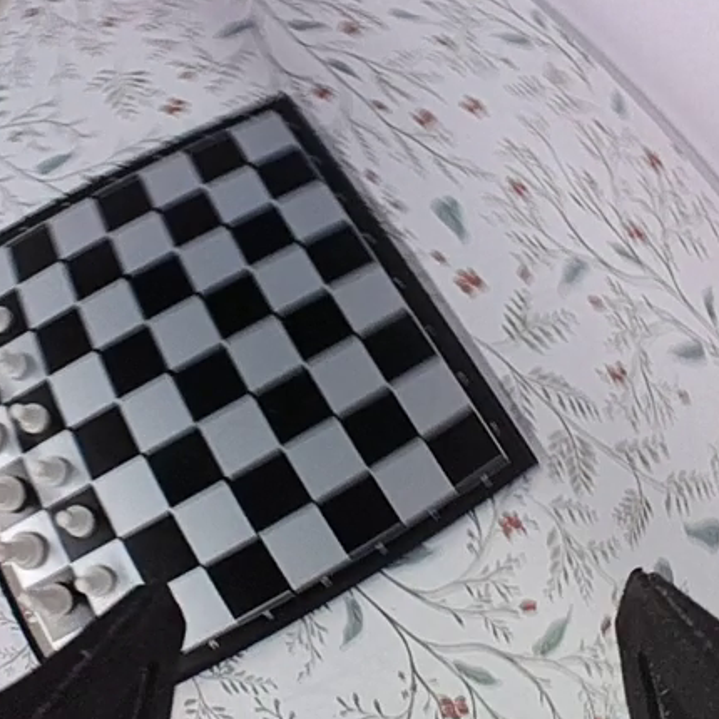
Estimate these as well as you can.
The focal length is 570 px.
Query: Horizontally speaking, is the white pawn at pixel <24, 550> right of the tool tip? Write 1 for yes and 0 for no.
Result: 0
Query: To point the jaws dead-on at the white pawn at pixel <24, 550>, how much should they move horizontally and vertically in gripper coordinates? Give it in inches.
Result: Move 7.2 in left and 4.4 in down.
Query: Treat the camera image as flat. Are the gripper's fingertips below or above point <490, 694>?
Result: The gripper's fingertips appear above point <490, 694> in the camera image.
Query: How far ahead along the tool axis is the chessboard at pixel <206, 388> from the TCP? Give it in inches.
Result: Approximately 7.0 in.
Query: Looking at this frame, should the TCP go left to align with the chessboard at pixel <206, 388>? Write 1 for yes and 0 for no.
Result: 1
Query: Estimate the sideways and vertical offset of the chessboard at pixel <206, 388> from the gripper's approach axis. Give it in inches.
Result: Shift 3.7 in left and 2.4 in down.
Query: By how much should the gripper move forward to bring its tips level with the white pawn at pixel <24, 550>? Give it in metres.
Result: Still 0.099 m.
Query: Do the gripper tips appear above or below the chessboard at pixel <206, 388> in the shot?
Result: In the shot, the gripper tips are below the chessboard at pixel <206, 388>.
